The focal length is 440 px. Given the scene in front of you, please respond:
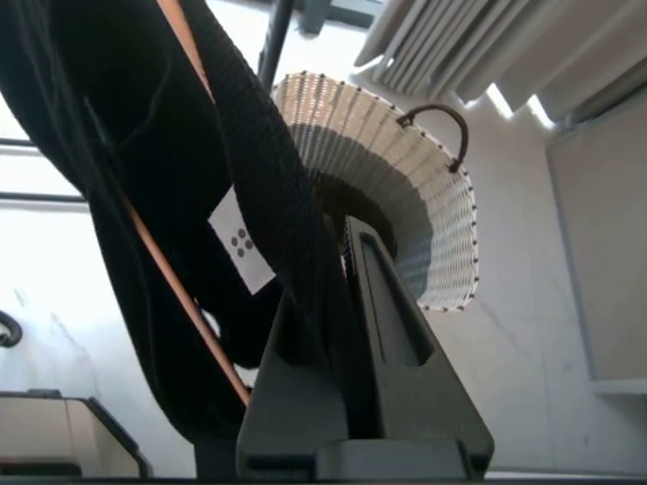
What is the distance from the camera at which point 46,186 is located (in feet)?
3.399

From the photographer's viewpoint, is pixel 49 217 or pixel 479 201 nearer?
pixel 49 217

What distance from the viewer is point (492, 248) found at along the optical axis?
1.383 metres

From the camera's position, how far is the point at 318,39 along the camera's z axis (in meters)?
1.437

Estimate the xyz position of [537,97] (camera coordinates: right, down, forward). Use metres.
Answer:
(0.760, -0.518, 1.586)

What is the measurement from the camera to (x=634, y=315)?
4.158ft

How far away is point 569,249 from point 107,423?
1.433m

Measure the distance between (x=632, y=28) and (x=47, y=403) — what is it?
1.700 meters

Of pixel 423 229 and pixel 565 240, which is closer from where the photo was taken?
pixel 423 229

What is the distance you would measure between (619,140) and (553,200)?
0.251 meters

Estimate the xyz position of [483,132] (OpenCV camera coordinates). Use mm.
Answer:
(534, -369, 1488)

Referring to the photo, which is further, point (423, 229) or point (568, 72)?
point (568, 72)

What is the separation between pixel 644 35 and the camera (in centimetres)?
126.0

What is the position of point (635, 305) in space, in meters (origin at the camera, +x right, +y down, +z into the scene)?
(0.880, 0.177, 1.268)

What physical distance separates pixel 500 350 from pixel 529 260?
1.018ft

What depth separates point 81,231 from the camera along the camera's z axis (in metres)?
1.031

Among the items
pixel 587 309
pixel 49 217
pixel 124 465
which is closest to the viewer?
pixel 124 465

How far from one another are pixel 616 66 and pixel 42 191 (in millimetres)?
1660

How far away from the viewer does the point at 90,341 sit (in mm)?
970

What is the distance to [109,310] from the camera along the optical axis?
0.999m

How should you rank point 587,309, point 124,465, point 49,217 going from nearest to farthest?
point 124,465 → point 49,217 → point 587,309

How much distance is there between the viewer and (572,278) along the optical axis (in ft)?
4.743

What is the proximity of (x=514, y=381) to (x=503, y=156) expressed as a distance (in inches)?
28.41
